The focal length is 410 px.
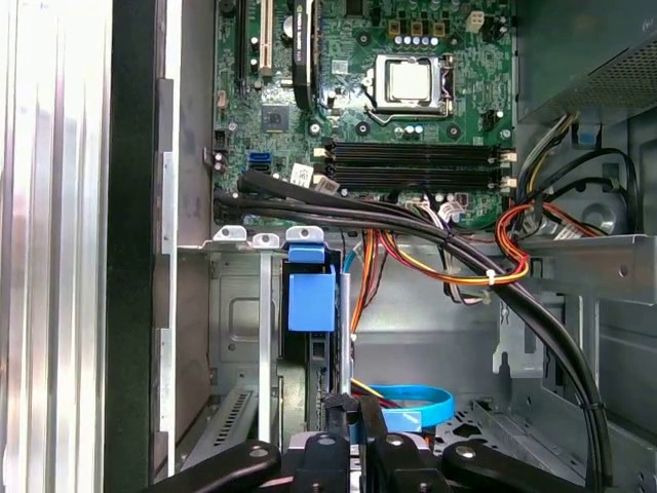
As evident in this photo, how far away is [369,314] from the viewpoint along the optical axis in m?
0.342

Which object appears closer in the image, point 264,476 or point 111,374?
point 264,476

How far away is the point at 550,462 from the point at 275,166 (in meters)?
0.276

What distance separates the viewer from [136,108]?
0.551 ft

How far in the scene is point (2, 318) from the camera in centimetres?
33.3

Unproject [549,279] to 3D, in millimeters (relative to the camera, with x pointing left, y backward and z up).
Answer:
(-154, -281, -20)

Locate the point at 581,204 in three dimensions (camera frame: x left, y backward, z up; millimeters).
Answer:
(-216, -344, 40)

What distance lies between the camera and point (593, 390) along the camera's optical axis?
0.699 feet

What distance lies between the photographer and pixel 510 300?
251 mm

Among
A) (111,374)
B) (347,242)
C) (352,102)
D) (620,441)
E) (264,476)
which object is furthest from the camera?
(352,102)

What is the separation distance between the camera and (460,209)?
1.025 feet

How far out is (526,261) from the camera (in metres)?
0.262

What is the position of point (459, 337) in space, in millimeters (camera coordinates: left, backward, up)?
(-111, -345, -73)

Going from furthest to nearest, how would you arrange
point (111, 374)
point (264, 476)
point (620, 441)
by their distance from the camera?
1. point (620, 441)
2. point (111, 374)
3. point (264, 476)

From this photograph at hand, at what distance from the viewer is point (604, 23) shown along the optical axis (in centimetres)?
24.0

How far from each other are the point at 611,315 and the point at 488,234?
0.107 m

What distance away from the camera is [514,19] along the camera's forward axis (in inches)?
13.30

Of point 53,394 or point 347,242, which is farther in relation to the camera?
point 53,394

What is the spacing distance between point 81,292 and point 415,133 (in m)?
0.306

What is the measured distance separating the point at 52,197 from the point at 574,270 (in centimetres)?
39.9

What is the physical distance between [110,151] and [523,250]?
0.279 metres

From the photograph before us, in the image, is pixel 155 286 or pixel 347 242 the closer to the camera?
pixel 155 286

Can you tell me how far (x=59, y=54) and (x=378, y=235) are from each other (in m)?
0.311
